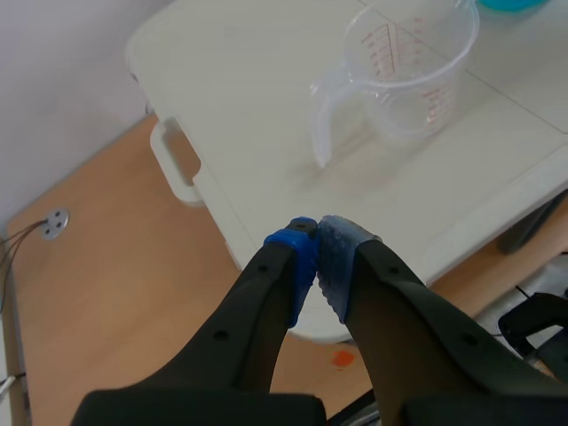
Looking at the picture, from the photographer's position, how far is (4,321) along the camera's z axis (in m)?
0.658

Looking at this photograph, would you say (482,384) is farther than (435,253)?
No

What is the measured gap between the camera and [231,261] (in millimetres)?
569

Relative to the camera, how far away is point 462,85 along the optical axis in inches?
12.39

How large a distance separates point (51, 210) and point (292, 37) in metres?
0.655

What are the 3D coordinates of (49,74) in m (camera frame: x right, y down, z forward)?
(-0.435, -0.266, 0.632)

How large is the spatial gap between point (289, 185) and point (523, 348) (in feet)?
1.374

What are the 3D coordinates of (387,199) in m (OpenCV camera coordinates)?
(0.084, -0.017, 0.293)

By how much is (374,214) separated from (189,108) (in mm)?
259

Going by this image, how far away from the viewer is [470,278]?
1.472 feet

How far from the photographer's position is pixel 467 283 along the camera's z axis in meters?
0.448

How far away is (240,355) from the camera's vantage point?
0.210 ft

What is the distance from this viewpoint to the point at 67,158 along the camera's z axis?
764 mm

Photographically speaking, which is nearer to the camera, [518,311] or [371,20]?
[371,20]

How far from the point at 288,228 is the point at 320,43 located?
13.48 inches

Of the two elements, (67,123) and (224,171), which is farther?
(67,123)

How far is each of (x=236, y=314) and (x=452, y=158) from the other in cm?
27.1

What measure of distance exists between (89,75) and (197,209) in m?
0.344

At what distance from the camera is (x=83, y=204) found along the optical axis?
2.396 feet

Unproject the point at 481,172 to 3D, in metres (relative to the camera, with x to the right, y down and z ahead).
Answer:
(0.156, -0.038, 0.278)

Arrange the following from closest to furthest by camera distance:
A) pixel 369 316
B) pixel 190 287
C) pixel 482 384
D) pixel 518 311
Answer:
1. pixel 482 384
2. pixel 369 316
3. pixel 518 311
4. pixel 190 287

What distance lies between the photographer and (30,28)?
0.572 meters

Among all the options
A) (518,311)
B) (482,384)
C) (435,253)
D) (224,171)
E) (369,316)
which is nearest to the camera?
(482,384)
